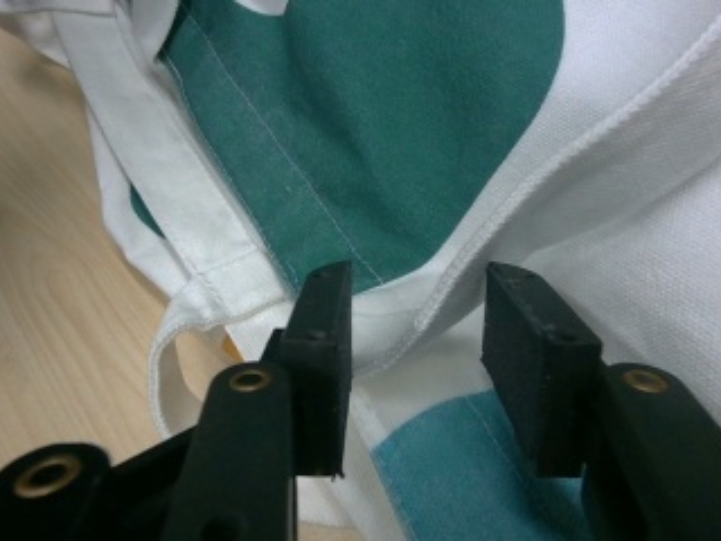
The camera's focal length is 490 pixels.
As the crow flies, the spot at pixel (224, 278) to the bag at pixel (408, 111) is 8.1 cm.
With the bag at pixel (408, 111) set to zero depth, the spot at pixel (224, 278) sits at 2.5 cm.
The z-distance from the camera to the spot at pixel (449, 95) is 13.5 cm.
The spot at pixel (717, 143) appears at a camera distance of 8.0 cm.
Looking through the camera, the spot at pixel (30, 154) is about 25.4 cm away.
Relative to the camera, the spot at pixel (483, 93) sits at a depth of 13.1 cm.
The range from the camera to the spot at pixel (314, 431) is 7.6 cm.
